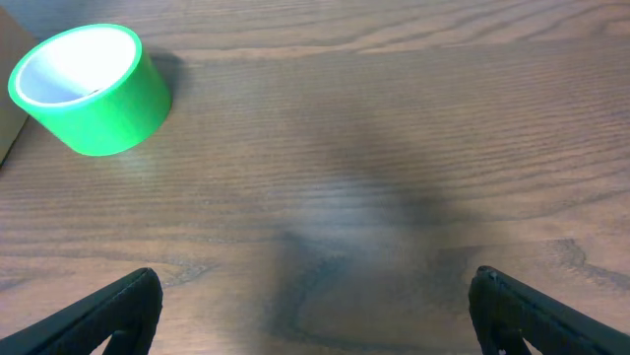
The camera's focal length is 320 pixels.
[request] how far sideways is the box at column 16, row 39 from the tool tip
In centimetres, please.
[reply] 24.2 centimetres left, approximately.
[request] Which way should I jog the tool to line it up with the green tape roll, left or right?
[reply] Left for the green tape roll.
[request] To center the gripper's aim on the green tape roll, which vertical direction in the camera picture?
[reply] Move up in the image.
[request] Per the end effector's camera, does it need to go up or down to point at the box?
[reply] The answer is up.
[request] How far does the arm still need to advance before the fingertips are even with the green tape roll in centimetres?
[reply] Roughly 20.0 centimetres.
